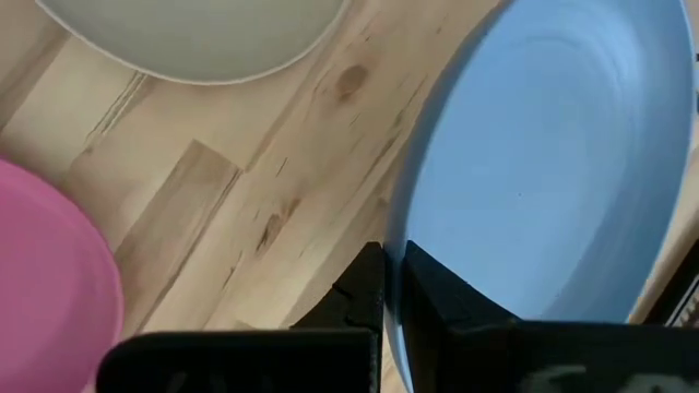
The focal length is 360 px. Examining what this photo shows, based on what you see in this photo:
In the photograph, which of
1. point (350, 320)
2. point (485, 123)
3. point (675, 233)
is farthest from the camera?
point (675, 233)

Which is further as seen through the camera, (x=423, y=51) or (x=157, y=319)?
(x=423, y=51)

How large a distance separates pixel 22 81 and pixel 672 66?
353mm

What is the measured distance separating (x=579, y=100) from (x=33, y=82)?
302 millimetres

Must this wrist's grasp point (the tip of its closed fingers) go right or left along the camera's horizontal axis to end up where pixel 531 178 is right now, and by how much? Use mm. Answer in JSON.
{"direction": "right", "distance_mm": 67}

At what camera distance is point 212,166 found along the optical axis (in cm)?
25.1

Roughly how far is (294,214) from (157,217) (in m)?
0.096

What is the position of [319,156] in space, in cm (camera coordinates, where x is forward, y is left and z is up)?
(27.5, 2.9, 3.2)

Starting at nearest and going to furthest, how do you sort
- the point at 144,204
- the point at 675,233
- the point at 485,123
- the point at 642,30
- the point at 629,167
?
the point at 485,123
the point at 642,30
the point at 629,167
the point at 144,204
the point at 675,233

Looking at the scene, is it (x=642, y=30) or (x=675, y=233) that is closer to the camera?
(x=642, y=30)

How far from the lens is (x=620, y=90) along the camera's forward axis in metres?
0.173

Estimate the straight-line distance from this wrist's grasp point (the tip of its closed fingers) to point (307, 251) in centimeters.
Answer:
18.5

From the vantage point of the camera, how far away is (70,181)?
226 millimetres

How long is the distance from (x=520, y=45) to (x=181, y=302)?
268mm

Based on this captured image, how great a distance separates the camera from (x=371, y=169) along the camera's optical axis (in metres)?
0.291

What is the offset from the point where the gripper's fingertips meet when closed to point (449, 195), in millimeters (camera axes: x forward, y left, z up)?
(21, -23, 19)

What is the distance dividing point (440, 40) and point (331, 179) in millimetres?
145

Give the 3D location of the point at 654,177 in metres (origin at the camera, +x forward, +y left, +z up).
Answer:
(0.192, -0.163, 0.011)

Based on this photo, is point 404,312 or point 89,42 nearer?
point 404,312

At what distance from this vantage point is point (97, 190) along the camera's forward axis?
0.231 meters

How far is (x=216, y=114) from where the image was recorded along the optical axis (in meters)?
0.246

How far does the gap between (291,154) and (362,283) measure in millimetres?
205

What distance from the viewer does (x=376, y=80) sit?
0.911ft

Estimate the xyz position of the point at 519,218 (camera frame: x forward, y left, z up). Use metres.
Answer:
(0.158, -0.073, -0.010)

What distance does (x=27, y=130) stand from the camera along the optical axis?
0.214 metres

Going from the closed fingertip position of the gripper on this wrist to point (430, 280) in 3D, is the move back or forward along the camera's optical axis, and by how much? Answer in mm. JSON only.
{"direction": "back", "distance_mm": 31}

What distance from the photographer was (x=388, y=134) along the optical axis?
0.950 feet
